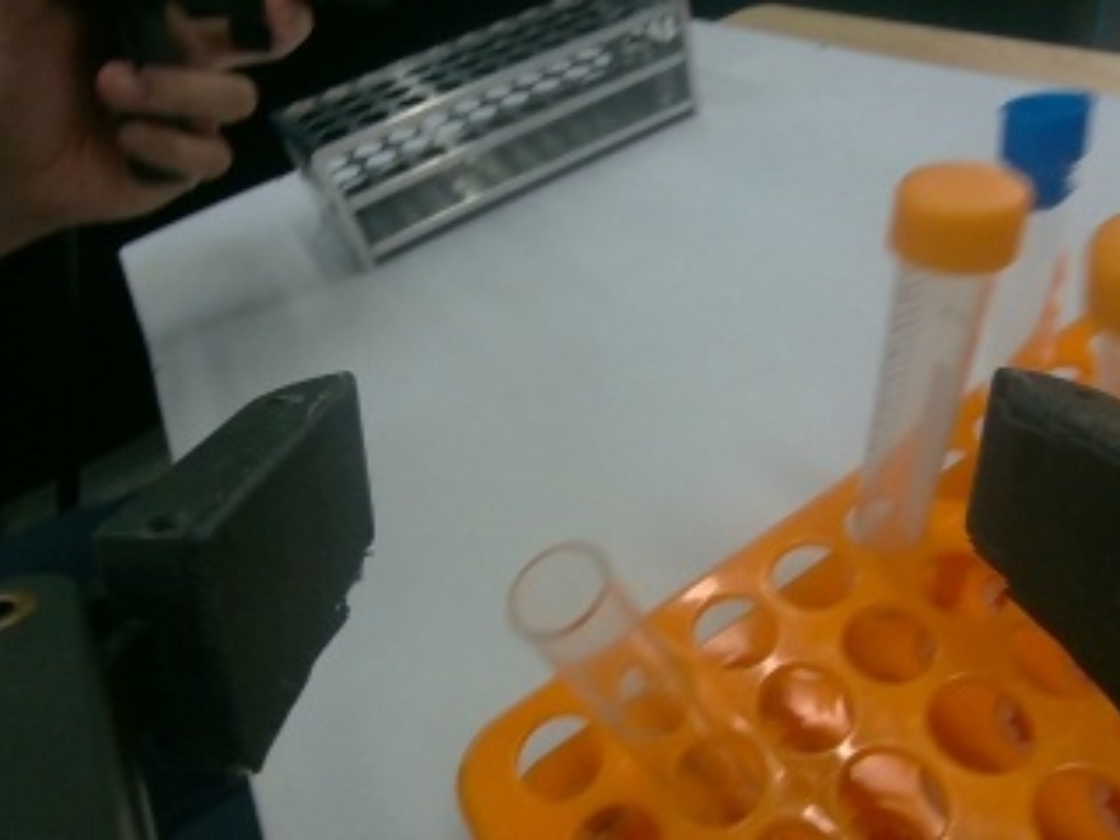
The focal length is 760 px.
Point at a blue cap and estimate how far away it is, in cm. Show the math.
Pixel: (1044, 117)
Endpoints: (1048, 92), (1048, 208)
Apparent size = 208 − 92 = 116 px
True size ≈ 2.2 cm
Depth = focal length × true size ÷ apparent size = 760 × 2.2 ÷ 116 = 14.4 cm
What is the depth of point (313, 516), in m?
0.081
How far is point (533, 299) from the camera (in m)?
0.379
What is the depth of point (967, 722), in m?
0.146
